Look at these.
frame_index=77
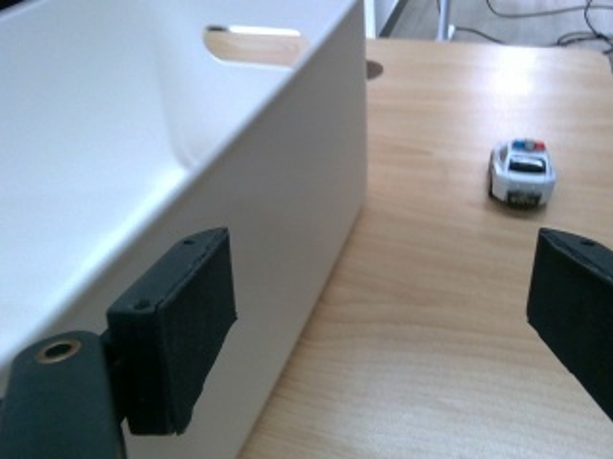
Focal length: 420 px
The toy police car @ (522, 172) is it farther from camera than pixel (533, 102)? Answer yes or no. no
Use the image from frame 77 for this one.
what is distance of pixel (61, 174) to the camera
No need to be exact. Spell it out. three hundred eighteen millimetres
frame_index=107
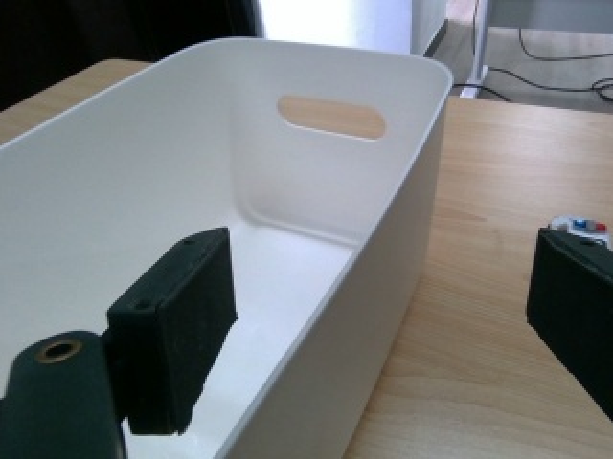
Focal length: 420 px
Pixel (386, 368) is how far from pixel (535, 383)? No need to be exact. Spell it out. eighty-eight millimetres
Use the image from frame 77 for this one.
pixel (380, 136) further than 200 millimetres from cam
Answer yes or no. yes
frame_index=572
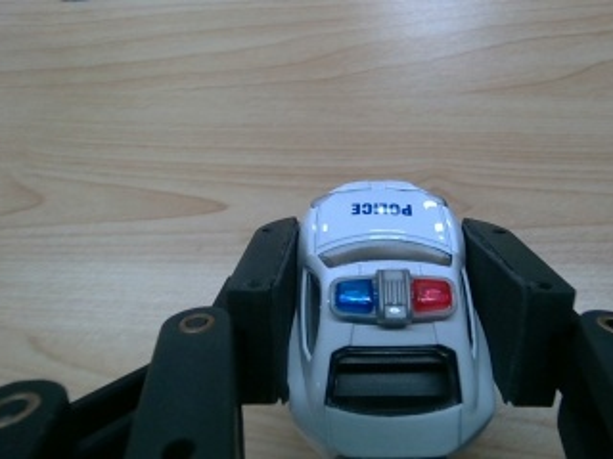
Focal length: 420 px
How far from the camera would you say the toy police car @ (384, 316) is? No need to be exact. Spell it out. sixty-eight millimetres
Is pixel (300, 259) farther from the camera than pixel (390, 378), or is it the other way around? pixel (300, 259)
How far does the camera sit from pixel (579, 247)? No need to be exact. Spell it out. one hundred twenty-four millimetres
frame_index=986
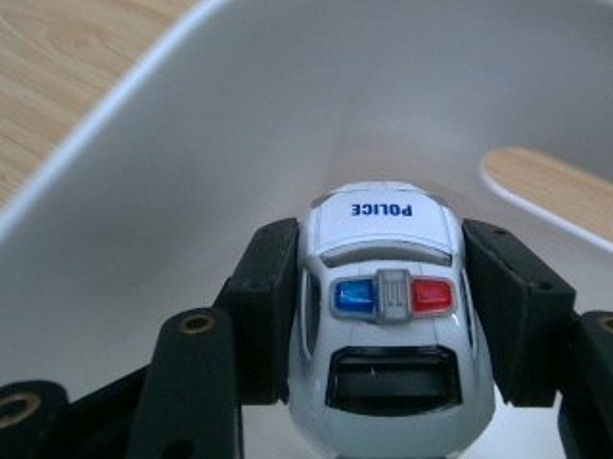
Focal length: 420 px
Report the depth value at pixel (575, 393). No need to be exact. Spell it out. sixty-four millimetres
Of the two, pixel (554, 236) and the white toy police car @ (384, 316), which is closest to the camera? the white toy police car @ (384, 316)
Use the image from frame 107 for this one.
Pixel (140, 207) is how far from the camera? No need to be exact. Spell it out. two hundred eighty-one millimetres
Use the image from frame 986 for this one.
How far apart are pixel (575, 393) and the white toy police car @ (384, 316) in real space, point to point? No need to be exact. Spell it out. thirty-four millimetres
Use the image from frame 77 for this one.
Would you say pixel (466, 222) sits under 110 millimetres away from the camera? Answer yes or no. no
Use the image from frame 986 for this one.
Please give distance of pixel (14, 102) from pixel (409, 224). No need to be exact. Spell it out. two hundred sixty-two millimetres
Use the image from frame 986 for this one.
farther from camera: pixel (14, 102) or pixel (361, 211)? pixel (14, 102)
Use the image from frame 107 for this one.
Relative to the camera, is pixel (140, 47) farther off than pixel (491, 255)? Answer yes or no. yes
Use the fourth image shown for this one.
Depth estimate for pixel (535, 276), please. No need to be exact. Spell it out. seventy millimetres
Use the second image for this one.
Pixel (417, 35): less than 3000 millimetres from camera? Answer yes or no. yes
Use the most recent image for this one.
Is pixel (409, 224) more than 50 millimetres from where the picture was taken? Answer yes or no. yes
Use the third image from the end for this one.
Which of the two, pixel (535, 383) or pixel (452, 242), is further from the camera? pixel (452, 242)
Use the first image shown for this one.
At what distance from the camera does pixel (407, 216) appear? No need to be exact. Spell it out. two hundred ninety-one millimetres
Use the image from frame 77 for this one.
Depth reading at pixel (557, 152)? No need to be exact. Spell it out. three hundred fourteen millimetres
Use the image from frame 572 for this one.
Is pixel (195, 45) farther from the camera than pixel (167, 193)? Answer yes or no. yes
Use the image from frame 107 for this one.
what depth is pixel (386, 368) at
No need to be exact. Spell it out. two hundred fifty-three millimetres
